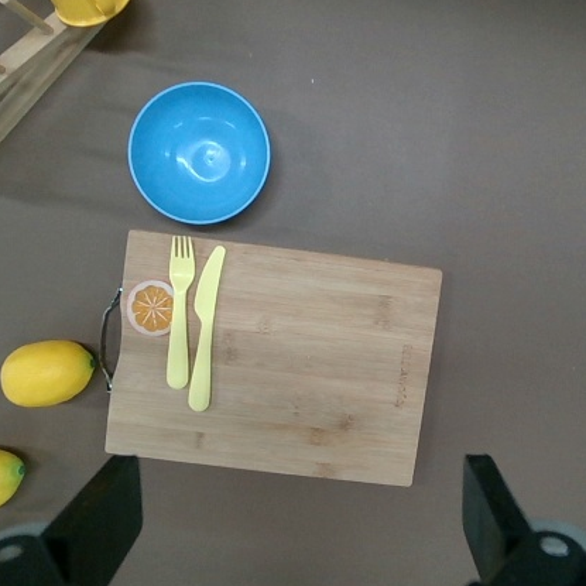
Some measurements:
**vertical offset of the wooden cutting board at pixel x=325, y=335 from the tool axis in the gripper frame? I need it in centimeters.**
Shift 5.3 centimeters down.

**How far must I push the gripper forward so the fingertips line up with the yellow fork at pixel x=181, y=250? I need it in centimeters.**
40.1 centimeters along the approach axis.

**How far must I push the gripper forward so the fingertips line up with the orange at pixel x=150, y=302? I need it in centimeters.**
40.0 centimeters along the approach axis.

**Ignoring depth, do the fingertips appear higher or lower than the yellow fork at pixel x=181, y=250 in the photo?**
In the photo, the fingertips appear lower than the yellow fork at pixel x=181, y=250.

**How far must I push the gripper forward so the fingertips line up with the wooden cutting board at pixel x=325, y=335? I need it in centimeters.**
41.0 centimeters along the approach axis.

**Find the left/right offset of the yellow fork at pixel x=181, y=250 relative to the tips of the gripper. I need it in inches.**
I'd say 5.9 inches left.

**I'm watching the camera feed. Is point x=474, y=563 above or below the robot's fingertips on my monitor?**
Point x=474, y=563 appears below the robot's fingertips in the frame.

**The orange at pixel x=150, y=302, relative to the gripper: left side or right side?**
Should be left.

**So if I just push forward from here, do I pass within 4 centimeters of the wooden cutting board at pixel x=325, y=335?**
Nope

